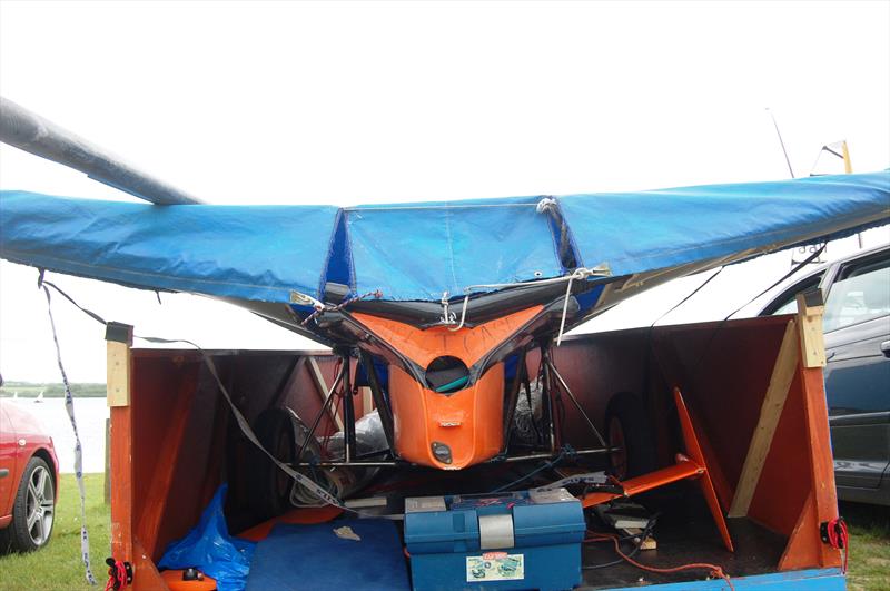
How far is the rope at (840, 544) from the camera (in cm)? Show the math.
Edges: (835, 519), (846, 573)
Actual span ≈ 23.1 cm
Apparent span = √((846 − 835)² + (573 − 519)²) = 55 px
Focal length ≈ 690 px
Depth = focal length × actual span ÷ apparent span = 690 × 23.1 ÷ 55 = 289.8 cm
